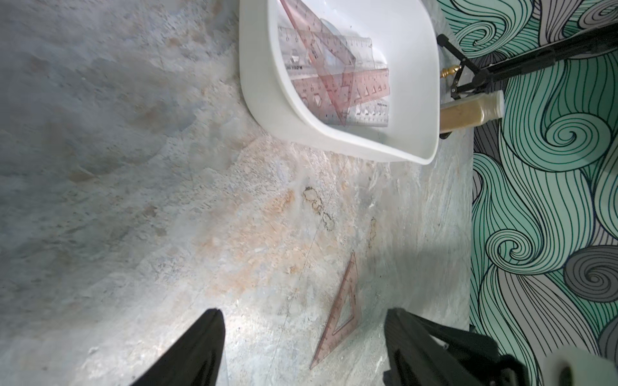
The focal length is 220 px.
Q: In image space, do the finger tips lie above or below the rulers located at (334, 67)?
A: below
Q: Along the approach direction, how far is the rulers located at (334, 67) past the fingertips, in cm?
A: about 20.2 centimetres
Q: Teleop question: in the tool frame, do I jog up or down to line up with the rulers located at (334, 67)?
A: up
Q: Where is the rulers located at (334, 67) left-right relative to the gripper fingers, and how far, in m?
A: 0.031 metres right
